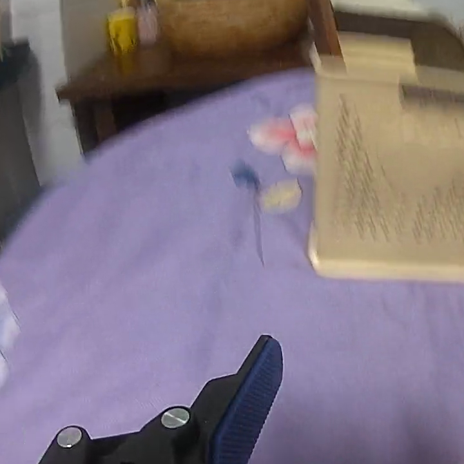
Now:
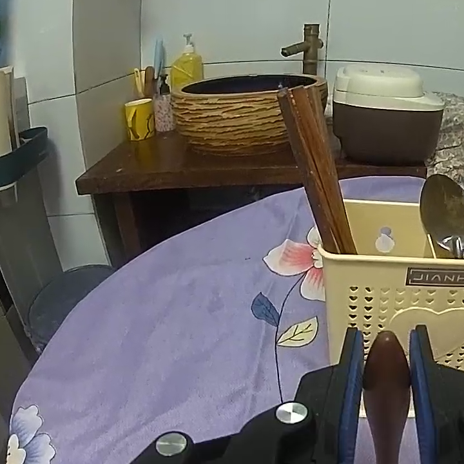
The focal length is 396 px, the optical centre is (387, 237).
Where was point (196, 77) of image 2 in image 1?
out of view
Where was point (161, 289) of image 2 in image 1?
[141, 168]
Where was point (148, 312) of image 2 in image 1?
[127, 188]
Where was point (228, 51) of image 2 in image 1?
out of view
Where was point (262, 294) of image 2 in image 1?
[245, 167]
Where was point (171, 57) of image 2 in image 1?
out of view
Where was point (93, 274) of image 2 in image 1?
hidden
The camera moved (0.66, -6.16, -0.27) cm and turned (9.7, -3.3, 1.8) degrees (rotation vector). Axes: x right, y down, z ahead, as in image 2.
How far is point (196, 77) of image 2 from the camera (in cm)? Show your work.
In image 1: out of view, so can't triangulate
Depth ≈ 98.3 cm
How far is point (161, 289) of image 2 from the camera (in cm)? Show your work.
In image 1: (141, 168)
Lens distortion: too large to triangulate
Depth ≈ 38.8 cm
